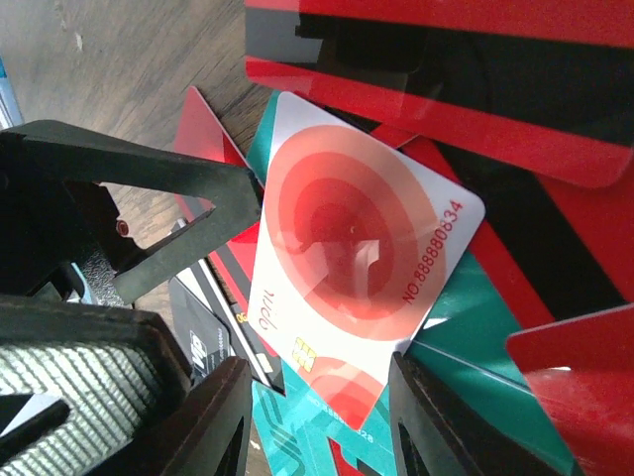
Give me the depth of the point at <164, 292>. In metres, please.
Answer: 0.214
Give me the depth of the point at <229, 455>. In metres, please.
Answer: 0.081
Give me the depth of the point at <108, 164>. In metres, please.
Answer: 0.109
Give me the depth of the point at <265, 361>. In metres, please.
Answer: 0.152
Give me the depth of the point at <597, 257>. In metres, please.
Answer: 0.057
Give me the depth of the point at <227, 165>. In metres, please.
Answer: 0.107
